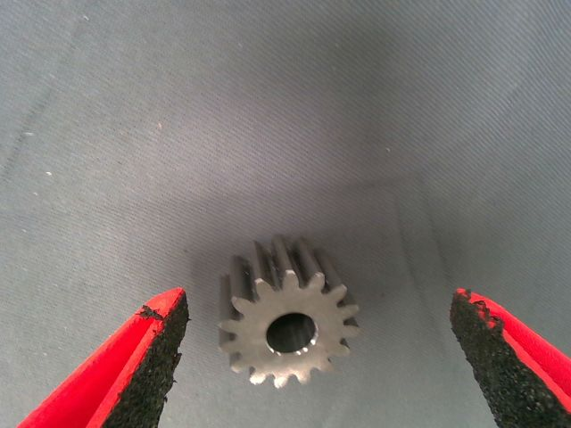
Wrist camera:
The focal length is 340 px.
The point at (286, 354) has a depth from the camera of 4.1 inches.
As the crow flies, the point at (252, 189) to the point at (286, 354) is 2.0 inches.
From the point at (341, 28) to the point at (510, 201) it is 3.5 inches.
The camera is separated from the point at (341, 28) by 3.7 inches.
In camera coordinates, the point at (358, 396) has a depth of 6.0 inches.
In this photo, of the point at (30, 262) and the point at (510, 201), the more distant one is the point at (510, 201).
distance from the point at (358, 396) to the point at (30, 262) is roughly 5.4 inches
